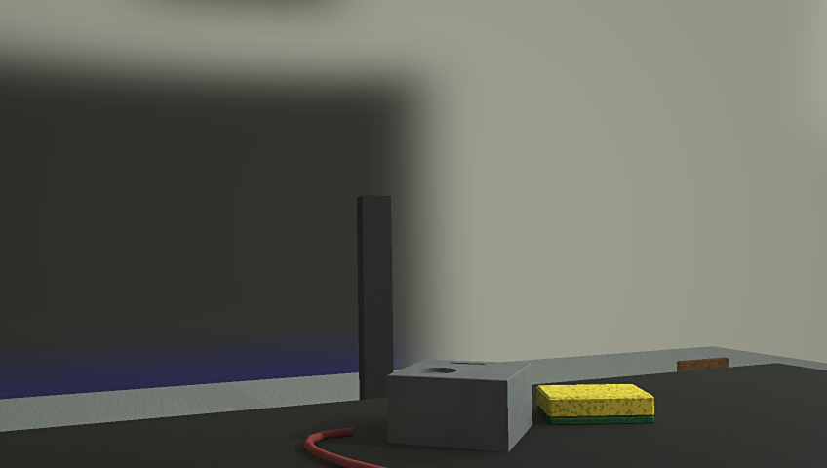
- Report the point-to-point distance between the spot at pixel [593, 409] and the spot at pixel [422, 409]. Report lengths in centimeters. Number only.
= 16.5
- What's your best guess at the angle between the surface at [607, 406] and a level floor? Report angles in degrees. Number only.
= 90
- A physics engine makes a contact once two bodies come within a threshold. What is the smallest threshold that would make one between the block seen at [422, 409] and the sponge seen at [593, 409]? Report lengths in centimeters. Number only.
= 1.4
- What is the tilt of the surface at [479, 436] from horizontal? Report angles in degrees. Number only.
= 90
